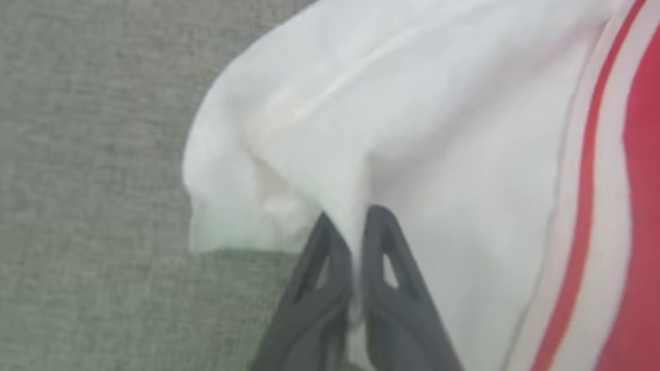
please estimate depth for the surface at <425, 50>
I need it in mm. I'd estimate 125 mm.
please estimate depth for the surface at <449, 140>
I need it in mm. I'd estimate 125 mm.
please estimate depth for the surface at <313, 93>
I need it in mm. I'd estimate 124 mm.
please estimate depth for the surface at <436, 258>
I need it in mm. I'd estimate 121 mm.
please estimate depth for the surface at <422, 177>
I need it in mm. I'd estimate 124 mm.
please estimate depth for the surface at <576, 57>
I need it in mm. I'd estimate 138 mm.
